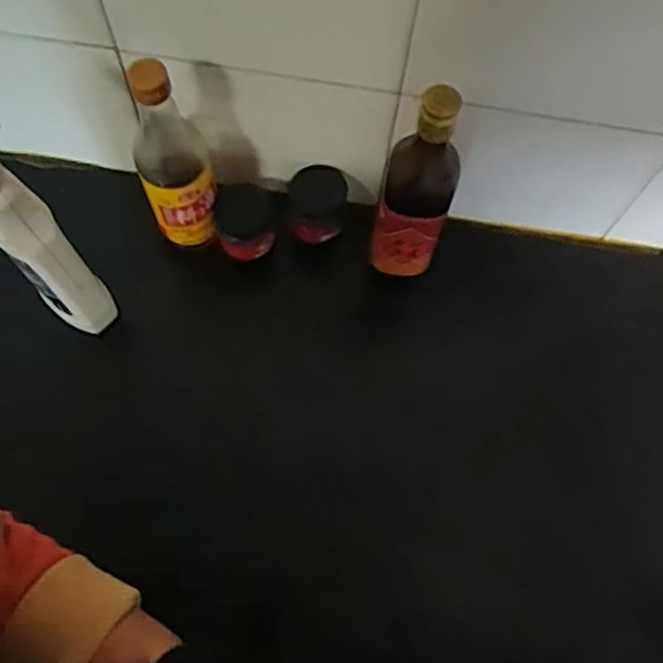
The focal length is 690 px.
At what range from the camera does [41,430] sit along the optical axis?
92.8cm

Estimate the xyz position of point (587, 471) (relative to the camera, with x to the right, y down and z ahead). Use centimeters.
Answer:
(33.8, 18.4, 90.9)

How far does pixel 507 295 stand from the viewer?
0.84m

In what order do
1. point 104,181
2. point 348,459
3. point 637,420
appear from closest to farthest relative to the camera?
point 104,181, point 637,420, point 348,459

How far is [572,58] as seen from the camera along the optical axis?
1.901 feet

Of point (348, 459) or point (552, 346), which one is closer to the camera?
point (552, 346)

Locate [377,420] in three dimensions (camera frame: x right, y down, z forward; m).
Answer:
(0.063, 0.122, 0.946)

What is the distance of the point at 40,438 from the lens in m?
0.93

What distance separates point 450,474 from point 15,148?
0.68m

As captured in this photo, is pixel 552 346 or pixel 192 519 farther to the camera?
pixel 192 519

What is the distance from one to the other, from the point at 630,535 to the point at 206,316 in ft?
2.03

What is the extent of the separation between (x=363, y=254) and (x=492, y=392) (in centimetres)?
26.4

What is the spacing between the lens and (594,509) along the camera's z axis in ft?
2.99

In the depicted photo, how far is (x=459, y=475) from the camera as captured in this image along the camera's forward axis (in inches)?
37.50

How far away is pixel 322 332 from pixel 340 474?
0.695ft

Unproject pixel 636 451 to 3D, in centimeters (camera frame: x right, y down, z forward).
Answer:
(39.2, 15.5, 88.7)

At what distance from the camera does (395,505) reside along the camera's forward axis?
0.97 metres

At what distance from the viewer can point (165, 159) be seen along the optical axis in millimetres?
639

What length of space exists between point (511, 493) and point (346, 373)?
0.914 ft

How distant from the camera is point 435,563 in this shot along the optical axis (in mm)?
963

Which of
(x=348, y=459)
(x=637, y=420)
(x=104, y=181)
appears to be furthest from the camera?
(x=348, y=459)

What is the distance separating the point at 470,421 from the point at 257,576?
38.0 cm
